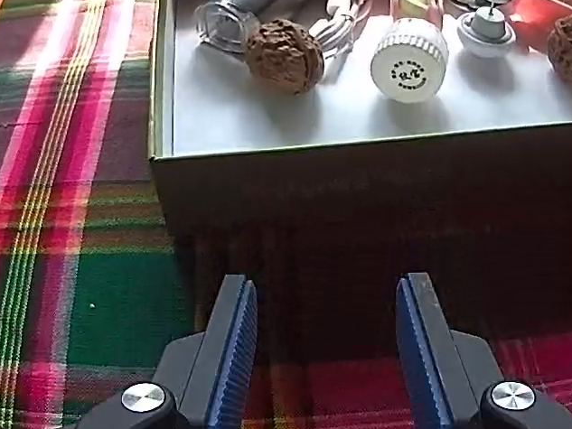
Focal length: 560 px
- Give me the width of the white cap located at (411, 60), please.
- Approx. 2.6cm.
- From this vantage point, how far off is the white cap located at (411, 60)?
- Approx. 19.4cm.
